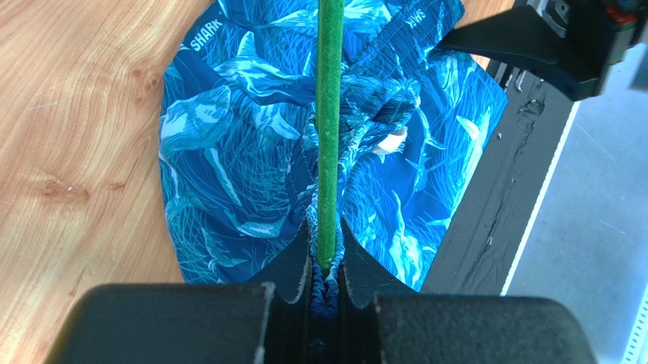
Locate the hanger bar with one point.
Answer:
(328, 114)

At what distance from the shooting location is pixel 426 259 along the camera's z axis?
293 millimetres

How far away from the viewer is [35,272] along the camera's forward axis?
20.7 centimetres

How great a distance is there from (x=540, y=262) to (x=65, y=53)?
1.713 ft

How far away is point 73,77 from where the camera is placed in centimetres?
20.8

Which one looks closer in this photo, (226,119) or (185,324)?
(185,324)

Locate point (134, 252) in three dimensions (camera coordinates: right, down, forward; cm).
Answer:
(-13.7, 4.8, 23.0)

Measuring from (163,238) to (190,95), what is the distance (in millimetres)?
104

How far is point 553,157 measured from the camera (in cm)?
41.2

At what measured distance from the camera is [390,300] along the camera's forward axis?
3.3cm

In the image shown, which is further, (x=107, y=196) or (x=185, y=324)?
(x=107, y=196)

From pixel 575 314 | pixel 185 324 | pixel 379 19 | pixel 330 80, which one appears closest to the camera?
pixel 185 324

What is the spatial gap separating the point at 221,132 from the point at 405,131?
0.488 feet

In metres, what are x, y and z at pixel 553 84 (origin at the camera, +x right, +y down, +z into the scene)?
(0.171, -0.077, 0.248)

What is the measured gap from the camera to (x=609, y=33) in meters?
0.20

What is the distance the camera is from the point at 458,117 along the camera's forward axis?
29.3 centimetres

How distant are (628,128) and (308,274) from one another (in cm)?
60.7

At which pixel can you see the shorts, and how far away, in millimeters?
(228, 144), 221 millimeters

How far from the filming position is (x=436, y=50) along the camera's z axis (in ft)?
0.94
